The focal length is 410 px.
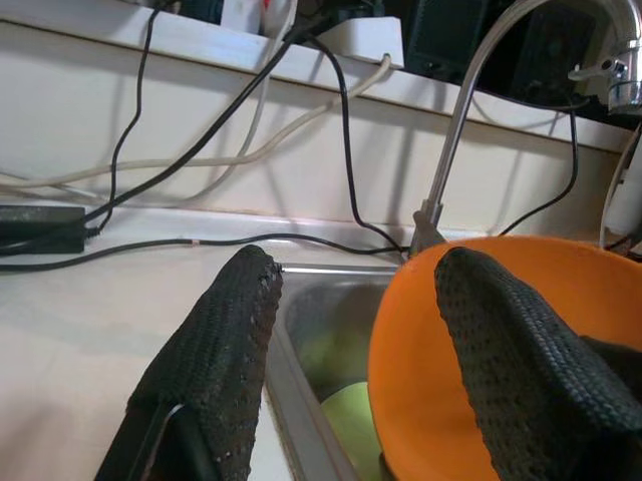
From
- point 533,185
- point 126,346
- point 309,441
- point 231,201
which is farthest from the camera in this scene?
point 533,185

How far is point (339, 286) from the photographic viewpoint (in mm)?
461

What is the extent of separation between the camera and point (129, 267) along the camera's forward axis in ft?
1.300

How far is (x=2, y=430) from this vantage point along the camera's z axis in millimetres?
211

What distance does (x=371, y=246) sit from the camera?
0.569m

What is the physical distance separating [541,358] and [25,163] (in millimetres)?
490

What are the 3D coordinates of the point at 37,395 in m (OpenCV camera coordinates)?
(-0.168, 0.088, 0.236)

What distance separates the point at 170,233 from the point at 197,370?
436 mm

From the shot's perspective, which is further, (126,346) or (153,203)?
(153,203)

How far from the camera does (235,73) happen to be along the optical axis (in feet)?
1.437

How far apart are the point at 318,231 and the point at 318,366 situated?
0.574 feet

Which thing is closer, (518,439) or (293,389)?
(518,439)

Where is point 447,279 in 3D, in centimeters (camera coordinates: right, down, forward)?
(2.9, 0.8, 9.8)

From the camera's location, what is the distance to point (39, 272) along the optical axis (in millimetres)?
358

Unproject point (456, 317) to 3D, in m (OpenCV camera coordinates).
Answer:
(0.029, 0.016, 0.091)

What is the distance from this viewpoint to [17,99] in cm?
38.5

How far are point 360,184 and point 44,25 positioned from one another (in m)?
0.373

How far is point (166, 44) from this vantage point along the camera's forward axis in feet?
1.273

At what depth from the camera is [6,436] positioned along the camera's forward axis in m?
0.208

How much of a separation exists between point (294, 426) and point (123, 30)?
374 millimetres

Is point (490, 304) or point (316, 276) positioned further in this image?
point (316, 276)

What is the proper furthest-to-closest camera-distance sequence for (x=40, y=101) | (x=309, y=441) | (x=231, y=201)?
1. (x=231, y=201)
2. (x=40, y=101)
3. (x=309, y=441)

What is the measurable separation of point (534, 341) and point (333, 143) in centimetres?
47.3
